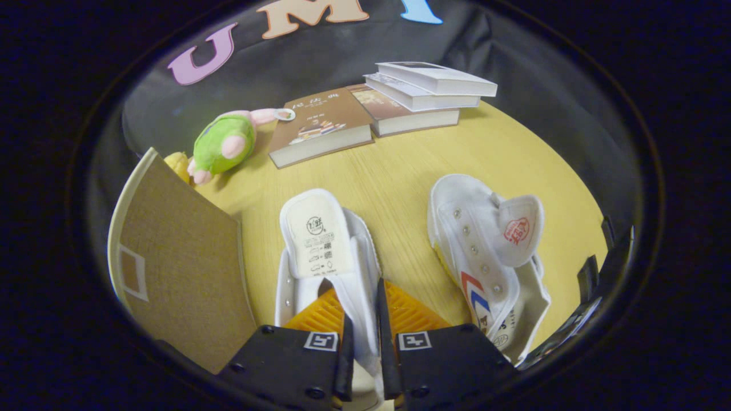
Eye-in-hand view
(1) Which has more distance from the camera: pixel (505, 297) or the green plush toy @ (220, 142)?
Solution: the green plush toy @ (220, 142)
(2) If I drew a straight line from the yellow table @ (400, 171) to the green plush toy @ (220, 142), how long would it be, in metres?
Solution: approximately 0.296 m
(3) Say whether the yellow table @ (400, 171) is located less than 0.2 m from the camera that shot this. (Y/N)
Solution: N
